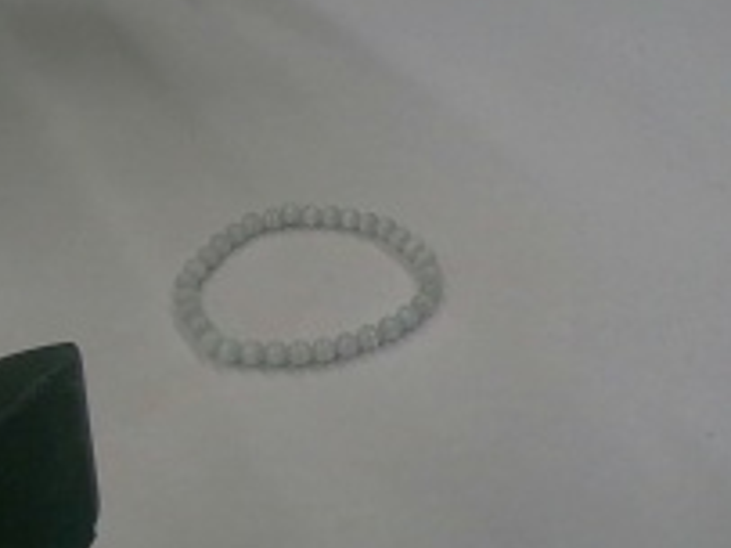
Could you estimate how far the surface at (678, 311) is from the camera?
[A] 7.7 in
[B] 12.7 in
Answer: A
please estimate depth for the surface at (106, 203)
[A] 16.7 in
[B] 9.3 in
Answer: B
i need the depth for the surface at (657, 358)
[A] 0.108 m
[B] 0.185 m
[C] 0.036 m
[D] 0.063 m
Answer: B
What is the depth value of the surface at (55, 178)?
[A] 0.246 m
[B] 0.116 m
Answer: A
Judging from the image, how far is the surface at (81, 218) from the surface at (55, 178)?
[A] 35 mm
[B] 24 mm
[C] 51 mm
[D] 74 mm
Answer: B
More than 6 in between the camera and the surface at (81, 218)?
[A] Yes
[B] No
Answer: A
